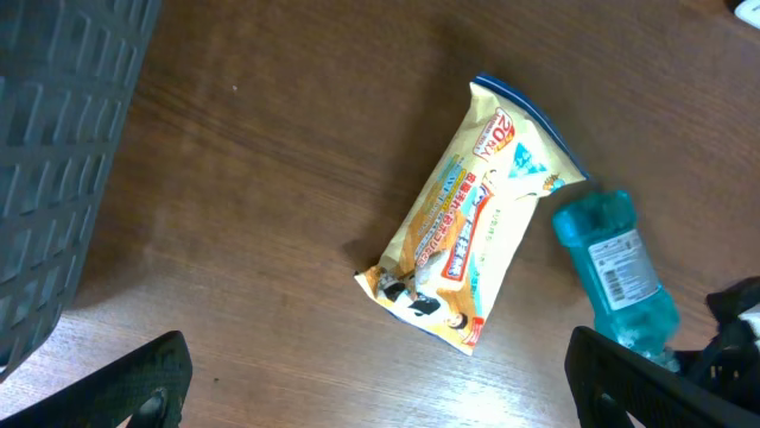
Of the white label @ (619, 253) and the packet, the object located farther from the end-effector's fingertips is the white label.
For horizontal centring in the image, the blue bottle has to move to the left.
